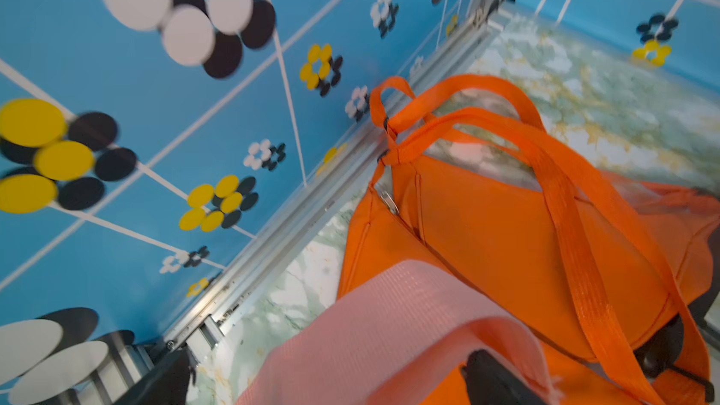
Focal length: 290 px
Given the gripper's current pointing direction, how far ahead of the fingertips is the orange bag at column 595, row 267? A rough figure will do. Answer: About 15 centimetres, forward only.
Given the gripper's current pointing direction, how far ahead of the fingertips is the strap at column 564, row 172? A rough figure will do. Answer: About 24 centimetres, forward only.
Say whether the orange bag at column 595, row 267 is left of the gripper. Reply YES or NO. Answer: NO
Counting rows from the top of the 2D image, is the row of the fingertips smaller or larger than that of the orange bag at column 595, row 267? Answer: The row number is larger for the fingertips.
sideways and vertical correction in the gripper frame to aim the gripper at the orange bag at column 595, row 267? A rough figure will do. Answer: You'd move 25 centimetres to the right and 8 centimetres down.
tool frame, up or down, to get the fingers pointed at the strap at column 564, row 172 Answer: In the tool frame, pointing straight at the strap at column 564, row 172 requires the gripper to move down.
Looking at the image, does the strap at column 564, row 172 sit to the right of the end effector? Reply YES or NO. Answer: YES
